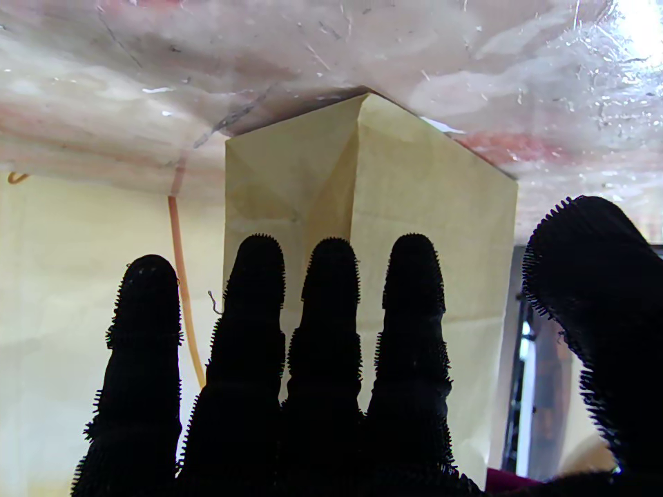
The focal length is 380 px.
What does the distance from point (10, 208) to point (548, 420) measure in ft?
5.894

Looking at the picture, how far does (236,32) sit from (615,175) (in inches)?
11.66

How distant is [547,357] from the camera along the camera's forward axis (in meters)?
1.501

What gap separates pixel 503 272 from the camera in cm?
30.4

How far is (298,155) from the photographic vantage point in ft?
0.633

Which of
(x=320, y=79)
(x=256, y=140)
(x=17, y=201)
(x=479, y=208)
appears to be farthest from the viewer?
(x=17, y=201)

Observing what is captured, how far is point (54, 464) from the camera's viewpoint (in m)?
0.377

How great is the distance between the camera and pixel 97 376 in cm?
42.9

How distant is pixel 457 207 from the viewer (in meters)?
0.236

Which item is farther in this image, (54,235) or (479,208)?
(54,235)

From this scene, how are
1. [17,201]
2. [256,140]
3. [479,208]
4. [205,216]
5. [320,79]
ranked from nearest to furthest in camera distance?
[320,79], [256,140], [479,208], [17,201], [205,216]

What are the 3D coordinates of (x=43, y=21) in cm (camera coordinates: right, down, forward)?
(-9.8, -7.8, 12.2)

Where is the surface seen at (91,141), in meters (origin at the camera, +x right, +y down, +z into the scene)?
(-0.167, -0.074, 0.251)

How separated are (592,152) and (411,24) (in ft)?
0.602

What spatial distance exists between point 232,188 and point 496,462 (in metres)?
1.128

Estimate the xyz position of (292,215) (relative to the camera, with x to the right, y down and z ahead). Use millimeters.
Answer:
(-21, -17, 197)

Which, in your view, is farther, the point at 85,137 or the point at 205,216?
the point at 205,216

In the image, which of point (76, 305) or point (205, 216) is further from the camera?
point (205, 216)

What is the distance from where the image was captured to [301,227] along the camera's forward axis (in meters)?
0.193

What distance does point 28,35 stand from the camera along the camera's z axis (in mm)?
130

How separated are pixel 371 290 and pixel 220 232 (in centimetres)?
42.6

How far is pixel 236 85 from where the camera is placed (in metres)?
0.167

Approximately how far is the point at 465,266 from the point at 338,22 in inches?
6.77
